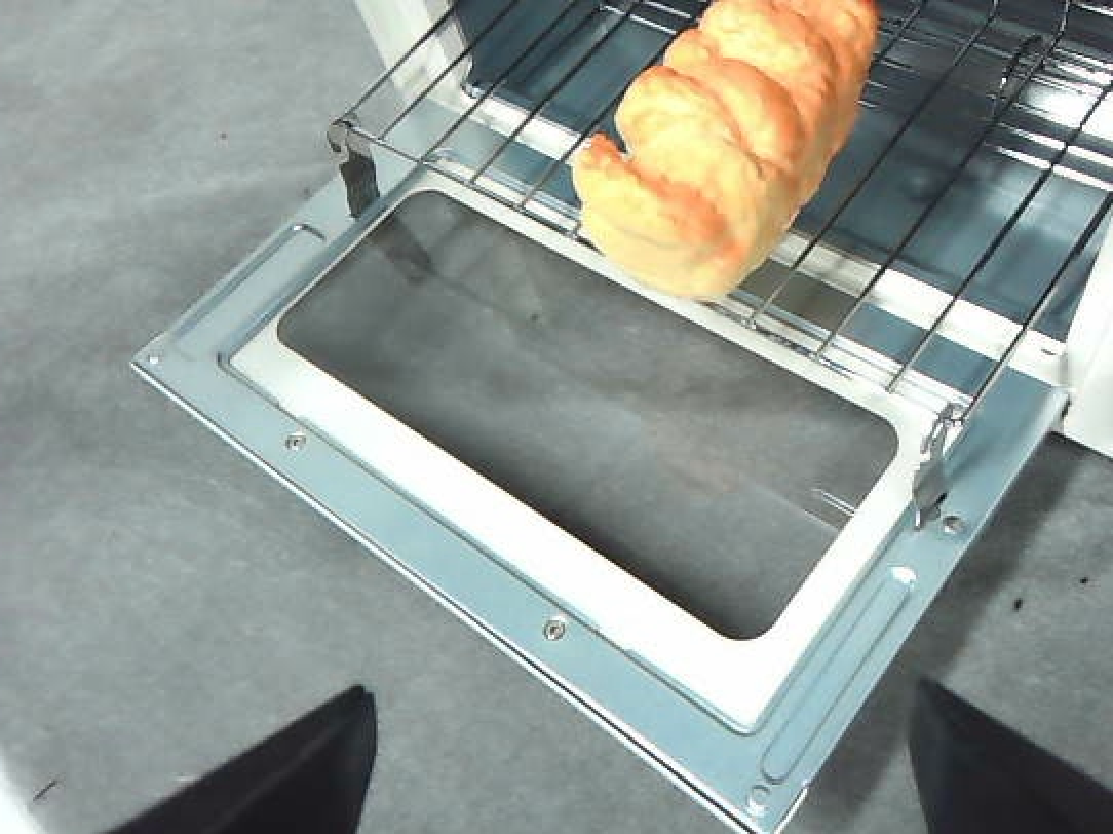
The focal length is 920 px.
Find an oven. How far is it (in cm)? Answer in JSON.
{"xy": [699, 508], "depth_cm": 33.5}
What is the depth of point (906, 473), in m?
0.27
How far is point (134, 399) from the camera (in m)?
0.41
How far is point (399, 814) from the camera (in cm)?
30.1
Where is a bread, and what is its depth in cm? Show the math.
Location: (736, 124)
Endpoints: (658, 66), (816, 187)
Size in pixels = sqrt((816 - 658)**2 + (187 - 66)**2) = 199 px
Physical size ~ 5.6 cm
Depth = focal length * physical size / size in pixels = 920 * 5.6 / 199 = 25.9 cm
